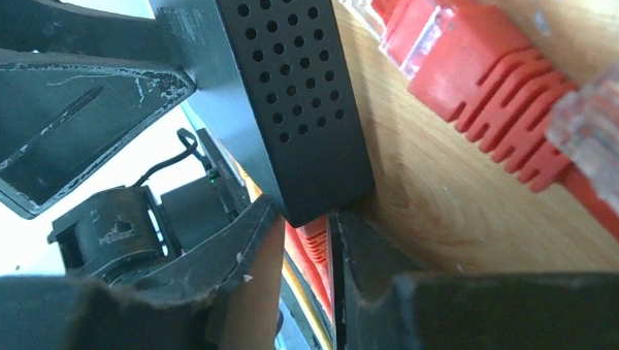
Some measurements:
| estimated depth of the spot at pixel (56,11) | 22.2 cm |
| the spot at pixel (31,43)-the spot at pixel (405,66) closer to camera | the spot at pixel (405,66) |
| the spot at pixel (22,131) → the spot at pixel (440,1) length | 17.8 cm |
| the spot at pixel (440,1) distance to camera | 5.3 cm |
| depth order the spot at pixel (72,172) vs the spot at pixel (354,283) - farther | the spot at pixel (72,172) |
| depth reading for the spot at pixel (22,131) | 17.6 cm |
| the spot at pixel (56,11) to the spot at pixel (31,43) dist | 2.1 cm |
